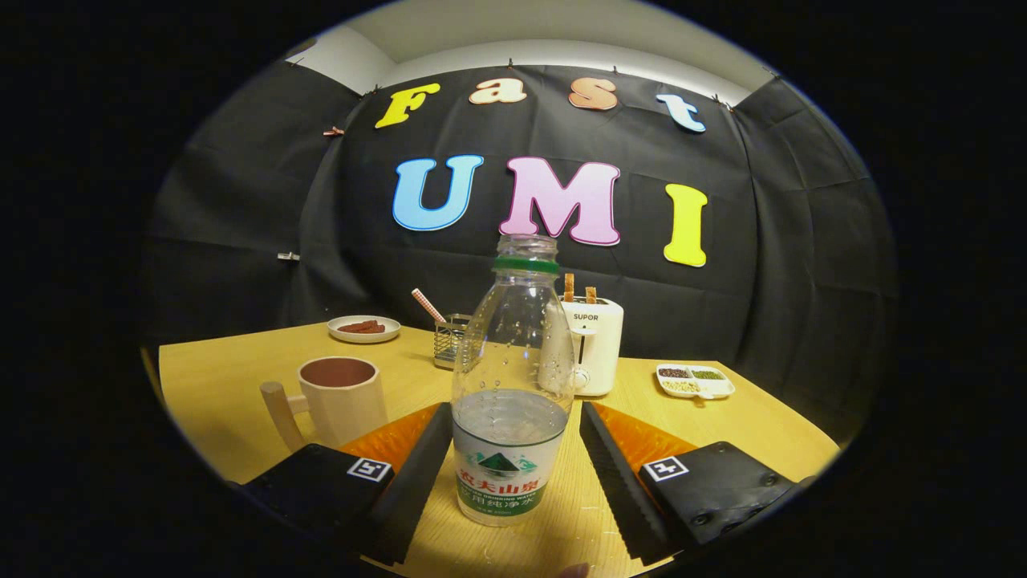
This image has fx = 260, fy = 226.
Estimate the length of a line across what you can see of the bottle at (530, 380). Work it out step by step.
Real span ≈ 5.9 cm
Edges: (454, 375), (574, 384)
Apparent span = √((574 - 454)² + (384 - 375)²) = 120 px
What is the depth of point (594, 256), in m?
0.706
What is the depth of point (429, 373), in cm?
42.9
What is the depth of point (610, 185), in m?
0.686
